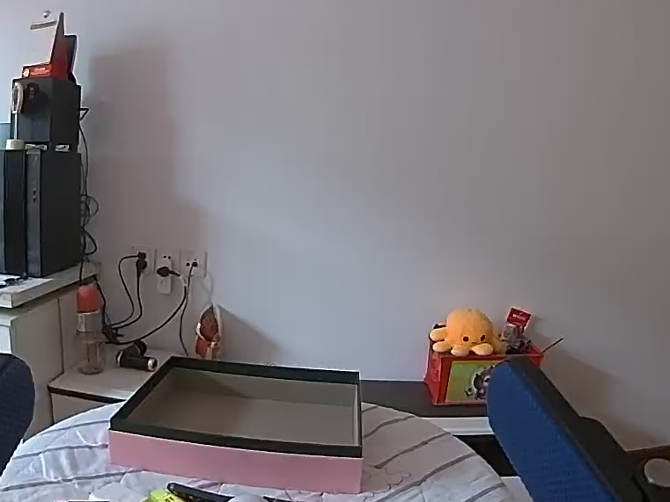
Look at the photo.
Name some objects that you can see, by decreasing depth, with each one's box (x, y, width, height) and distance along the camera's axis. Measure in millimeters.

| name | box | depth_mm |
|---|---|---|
| orange plush toy | [431, 308, 65, 50] | 1405 |
| pink open box | [108, 358, 255, 135] | 661 |

